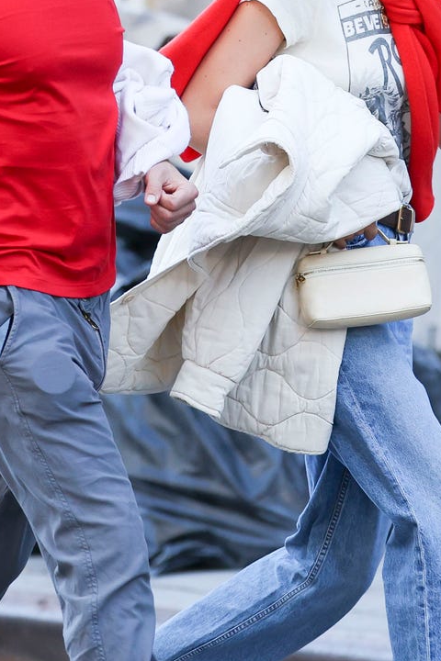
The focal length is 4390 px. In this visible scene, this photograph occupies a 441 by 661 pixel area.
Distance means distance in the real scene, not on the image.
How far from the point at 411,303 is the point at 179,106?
1.71 feet

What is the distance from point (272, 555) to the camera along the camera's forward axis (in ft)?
27.0

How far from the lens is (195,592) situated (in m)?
11.6

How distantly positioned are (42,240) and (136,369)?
2.54 ft

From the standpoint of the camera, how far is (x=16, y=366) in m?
6.98

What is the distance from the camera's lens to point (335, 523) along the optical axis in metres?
7.93

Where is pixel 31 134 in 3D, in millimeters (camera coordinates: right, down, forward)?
(-304, -316, 7068)

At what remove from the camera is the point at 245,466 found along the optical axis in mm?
12634

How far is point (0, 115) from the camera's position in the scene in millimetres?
7048

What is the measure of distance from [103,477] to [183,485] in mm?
5466

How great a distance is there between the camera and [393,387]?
7532 millimetres

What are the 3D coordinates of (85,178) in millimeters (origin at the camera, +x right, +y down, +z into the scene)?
(-221, -249, 7199)

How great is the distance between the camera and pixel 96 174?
725 centimetres

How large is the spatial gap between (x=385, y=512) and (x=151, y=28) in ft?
22.0

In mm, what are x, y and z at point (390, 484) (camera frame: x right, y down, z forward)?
(289, 261, 7453)

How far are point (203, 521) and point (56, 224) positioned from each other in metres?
5.33

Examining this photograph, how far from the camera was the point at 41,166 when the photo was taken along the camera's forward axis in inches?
279

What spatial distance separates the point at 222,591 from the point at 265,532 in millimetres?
4303
